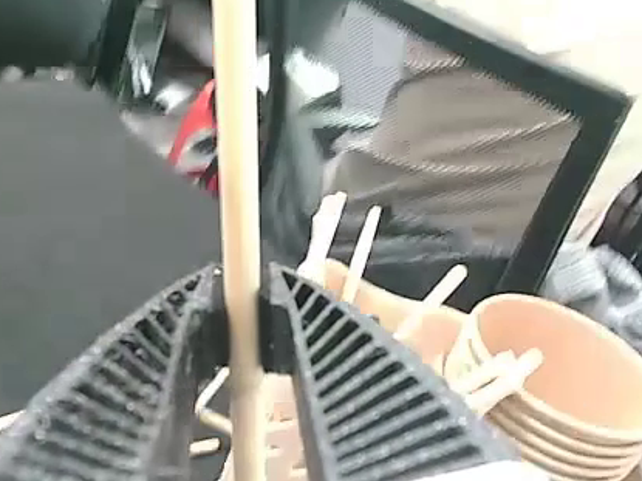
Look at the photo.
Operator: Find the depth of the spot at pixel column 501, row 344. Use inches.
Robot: Around 11.4in.
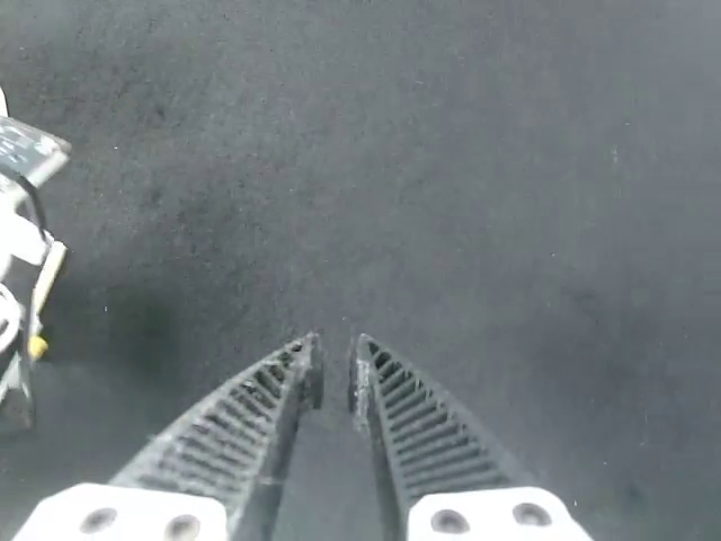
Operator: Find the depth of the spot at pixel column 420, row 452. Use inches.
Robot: Around 3.5in.
